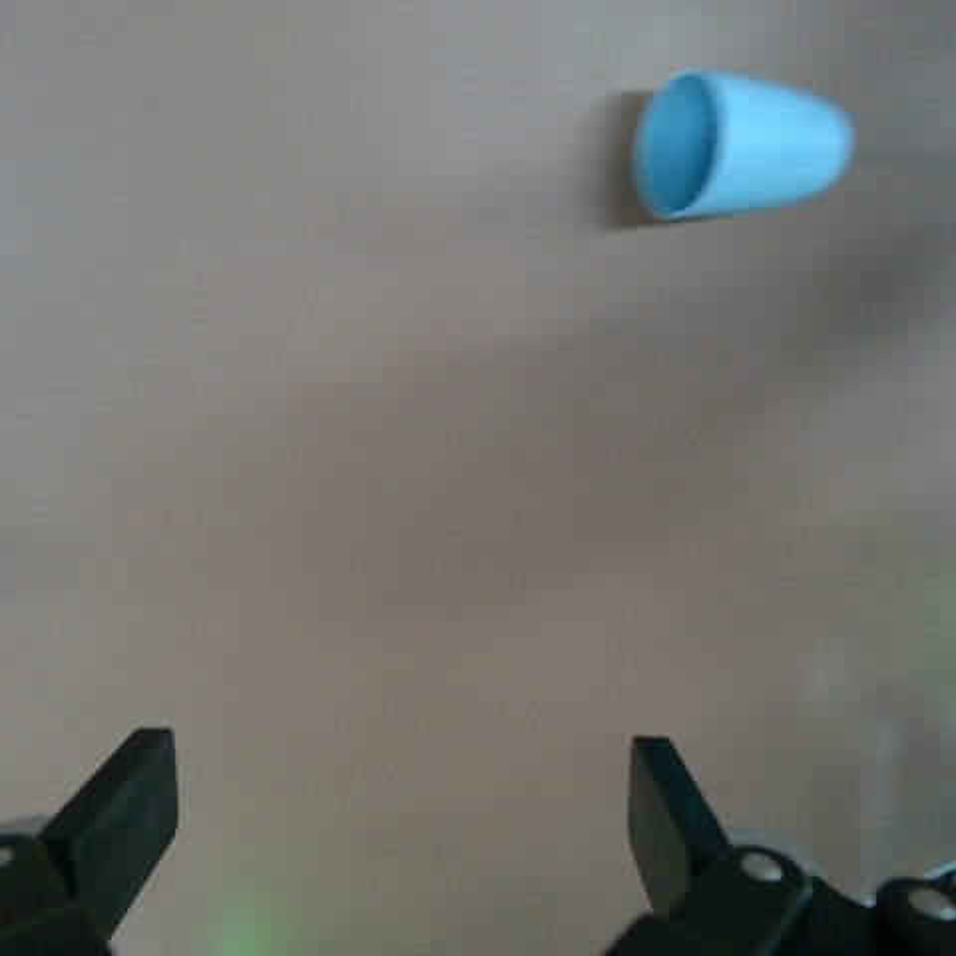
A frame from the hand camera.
Current distance from fingertips to the cup at (727, 144), in centimeters? Number only. Answer: 39.6
